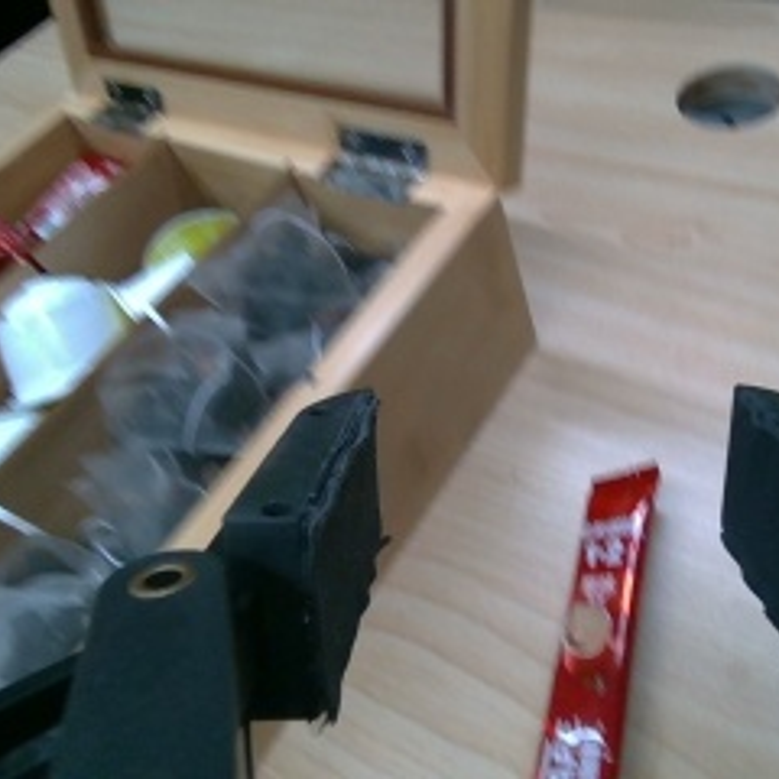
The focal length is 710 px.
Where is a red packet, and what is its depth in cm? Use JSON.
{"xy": [585, 722], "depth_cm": 18.1}
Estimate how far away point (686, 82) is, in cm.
34.5
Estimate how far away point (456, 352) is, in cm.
22.3
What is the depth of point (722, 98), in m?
0.34
